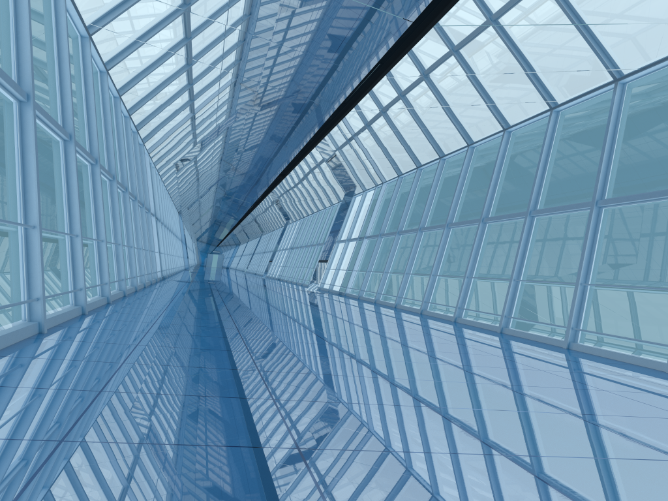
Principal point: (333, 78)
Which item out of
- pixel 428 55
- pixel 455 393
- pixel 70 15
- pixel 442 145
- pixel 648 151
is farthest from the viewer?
pixel 648 151

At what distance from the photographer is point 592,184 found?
1613 inches

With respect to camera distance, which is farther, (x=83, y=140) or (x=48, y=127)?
(x=83, y=140)

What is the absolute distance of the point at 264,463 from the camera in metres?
2.27

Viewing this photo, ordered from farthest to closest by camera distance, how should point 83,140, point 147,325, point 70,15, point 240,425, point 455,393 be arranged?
point 83,140, point 70,15, point 147,325, point 455,393, point 240,425

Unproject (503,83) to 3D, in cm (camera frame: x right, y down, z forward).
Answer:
(287, 9, 933)

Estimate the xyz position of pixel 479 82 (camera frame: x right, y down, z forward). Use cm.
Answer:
(238, 7, 907)

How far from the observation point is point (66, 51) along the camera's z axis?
26.2 ft

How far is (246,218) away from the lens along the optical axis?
35.4 metres

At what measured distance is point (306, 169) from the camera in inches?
657

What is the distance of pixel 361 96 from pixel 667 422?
20.6 feet

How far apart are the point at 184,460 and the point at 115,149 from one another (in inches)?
883

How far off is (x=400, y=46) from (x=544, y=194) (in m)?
35.3

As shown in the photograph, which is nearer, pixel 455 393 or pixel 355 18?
pixel 455 393

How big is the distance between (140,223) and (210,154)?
3.05 m

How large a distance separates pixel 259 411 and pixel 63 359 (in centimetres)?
183

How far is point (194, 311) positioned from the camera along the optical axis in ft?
28.9

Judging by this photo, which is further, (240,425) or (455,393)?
(455,393)

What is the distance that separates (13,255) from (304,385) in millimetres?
19268

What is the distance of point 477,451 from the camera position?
2.71 meters

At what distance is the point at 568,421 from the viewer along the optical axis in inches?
138

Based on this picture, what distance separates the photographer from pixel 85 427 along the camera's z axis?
8.27 ft

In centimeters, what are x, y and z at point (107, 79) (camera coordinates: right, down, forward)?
(-489, 2, 1190)
